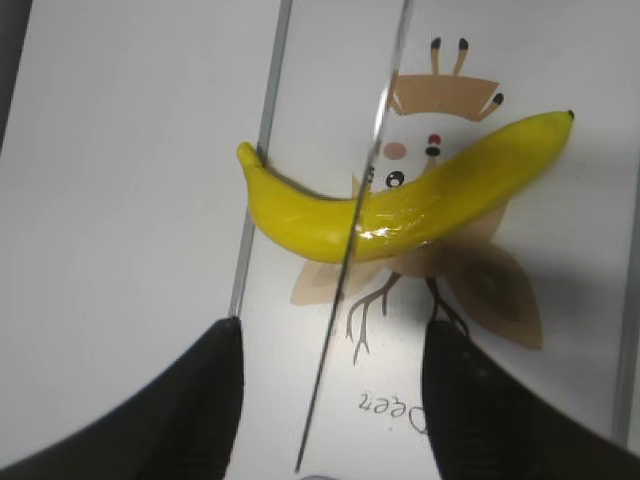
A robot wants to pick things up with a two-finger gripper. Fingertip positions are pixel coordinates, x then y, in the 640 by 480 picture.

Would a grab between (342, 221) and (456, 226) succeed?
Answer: No

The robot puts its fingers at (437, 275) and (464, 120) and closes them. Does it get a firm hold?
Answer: Yes

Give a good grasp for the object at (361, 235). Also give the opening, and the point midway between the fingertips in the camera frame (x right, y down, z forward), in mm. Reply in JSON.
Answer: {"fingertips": [[395, 168], [399, 280]], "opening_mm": 63, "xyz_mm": [42, -1, 275]}

